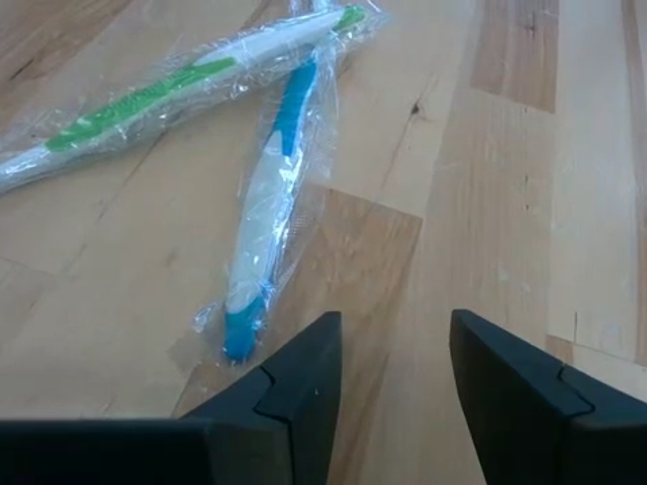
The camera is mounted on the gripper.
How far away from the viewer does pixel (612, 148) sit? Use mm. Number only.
167
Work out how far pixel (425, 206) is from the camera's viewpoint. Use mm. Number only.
142
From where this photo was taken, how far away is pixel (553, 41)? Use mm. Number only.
202
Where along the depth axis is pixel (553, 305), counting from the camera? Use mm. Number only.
128
